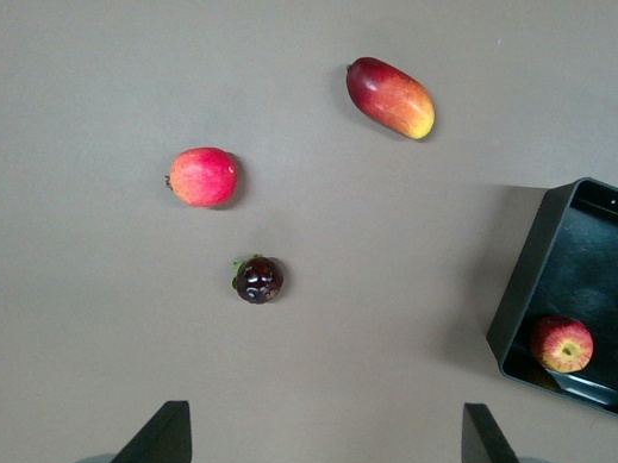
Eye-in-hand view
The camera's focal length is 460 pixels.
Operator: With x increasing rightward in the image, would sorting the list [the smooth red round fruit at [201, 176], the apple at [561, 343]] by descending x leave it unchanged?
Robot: No.
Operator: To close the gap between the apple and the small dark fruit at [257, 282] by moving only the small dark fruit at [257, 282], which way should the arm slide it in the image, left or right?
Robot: Right.
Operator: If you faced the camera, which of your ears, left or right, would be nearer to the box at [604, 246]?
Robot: Left.
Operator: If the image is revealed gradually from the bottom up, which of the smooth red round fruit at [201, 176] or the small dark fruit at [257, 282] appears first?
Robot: The small dark fruit.
